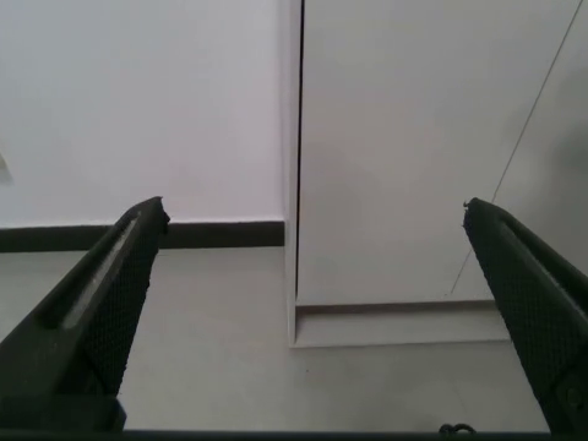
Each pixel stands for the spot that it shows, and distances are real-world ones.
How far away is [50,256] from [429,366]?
83.0cm

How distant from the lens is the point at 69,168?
2.527 ft

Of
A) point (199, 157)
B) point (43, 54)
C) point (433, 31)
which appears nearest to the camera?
point (433, 31)

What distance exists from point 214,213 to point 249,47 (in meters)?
0.355

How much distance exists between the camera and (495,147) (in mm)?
475

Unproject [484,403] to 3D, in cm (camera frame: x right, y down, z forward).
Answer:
(32.9, 31.7, 68.8)

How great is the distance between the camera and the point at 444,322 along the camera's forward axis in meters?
0.779

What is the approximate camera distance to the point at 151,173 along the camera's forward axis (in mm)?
788

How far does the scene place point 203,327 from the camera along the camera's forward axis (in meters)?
0.771

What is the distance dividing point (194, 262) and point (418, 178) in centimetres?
55.3

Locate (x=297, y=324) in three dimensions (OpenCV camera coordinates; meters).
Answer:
(0.005, 0.197, 0.759)

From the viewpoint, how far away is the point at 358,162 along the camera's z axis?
1.547 feet

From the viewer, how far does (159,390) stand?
685 mm

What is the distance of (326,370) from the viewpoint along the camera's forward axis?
721 mm

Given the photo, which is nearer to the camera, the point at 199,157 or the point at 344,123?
the point at 344,123

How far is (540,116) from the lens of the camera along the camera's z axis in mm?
452

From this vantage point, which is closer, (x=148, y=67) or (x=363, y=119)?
(x=363, y=119)

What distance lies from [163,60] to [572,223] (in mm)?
668

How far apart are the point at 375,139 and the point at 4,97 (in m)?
0.645

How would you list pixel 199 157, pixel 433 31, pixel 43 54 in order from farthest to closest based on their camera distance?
pixel 199 157 → pixel 43 54 → pixel 433 31

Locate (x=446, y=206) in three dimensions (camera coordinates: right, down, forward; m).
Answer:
(0.200, -0.018, 0.530)

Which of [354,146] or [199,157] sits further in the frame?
[199,157]

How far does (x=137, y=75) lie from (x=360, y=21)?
0.443 metres
